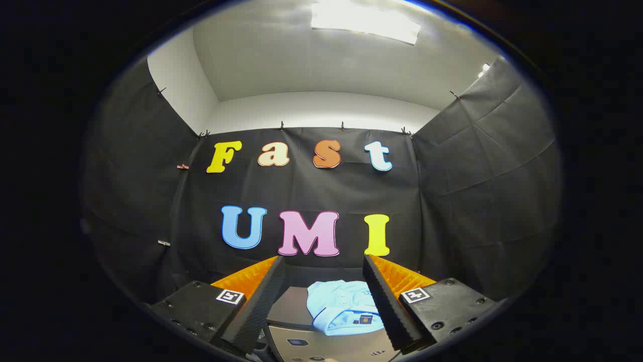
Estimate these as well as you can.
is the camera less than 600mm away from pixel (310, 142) No
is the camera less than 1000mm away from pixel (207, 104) No
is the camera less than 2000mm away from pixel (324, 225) Yes
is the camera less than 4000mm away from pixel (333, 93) Yes
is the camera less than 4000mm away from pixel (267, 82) Yes
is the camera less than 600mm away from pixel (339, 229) No
